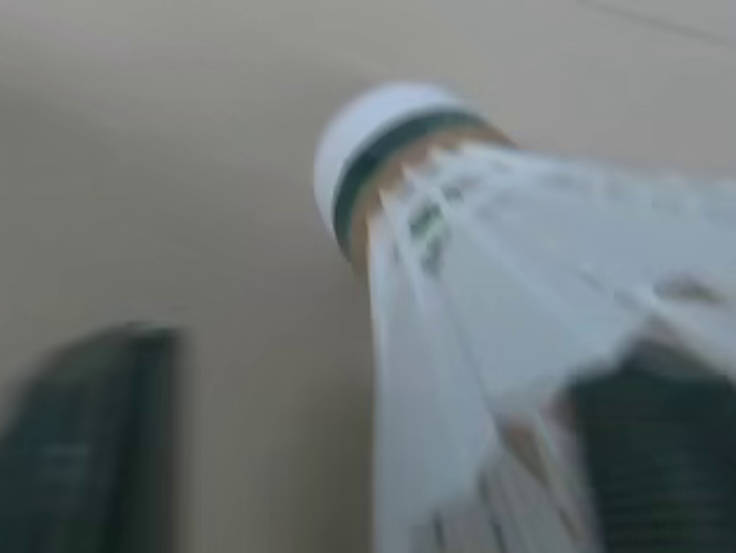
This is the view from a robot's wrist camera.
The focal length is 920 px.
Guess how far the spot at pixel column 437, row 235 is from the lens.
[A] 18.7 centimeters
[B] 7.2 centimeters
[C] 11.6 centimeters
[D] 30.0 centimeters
C
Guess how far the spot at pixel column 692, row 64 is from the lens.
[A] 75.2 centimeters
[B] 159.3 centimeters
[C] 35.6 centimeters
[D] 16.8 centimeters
D
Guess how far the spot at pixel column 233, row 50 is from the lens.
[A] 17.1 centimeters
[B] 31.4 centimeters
A
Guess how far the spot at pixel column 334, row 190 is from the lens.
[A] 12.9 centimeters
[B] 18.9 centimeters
A
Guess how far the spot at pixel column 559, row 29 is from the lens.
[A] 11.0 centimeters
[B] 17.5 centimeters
B
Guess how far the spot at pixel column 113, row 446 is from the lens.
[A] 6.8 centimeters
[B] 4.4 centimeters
A
